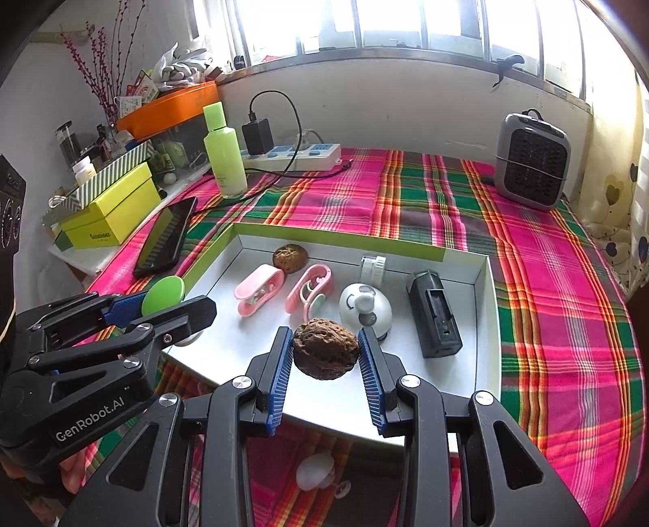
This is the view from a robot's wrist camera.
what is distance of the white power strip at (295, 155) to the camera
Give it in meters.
approximately 0.389 m
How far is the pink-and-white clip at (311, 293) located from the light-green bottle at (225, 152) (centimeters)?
approximately 26.3 cm
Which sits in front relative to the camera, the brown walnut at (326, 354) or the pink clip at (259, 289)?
the brown walnut
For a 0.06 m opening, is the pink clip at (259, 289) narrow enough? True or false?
true
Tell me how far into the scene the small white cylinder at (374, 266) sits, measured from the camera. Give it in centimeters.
approximately 18.4 cm
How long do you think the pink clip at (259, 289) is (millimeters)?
approximately 46 mm
